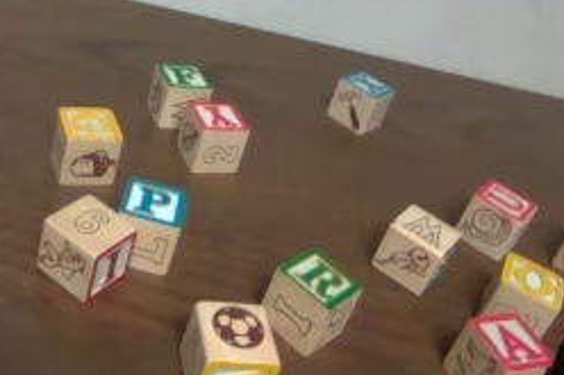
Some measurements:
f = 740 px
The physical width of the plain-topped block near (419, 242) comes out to 3.0 centimeters.
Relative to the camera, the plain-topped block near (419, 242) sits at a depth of 37.0 centimeters.
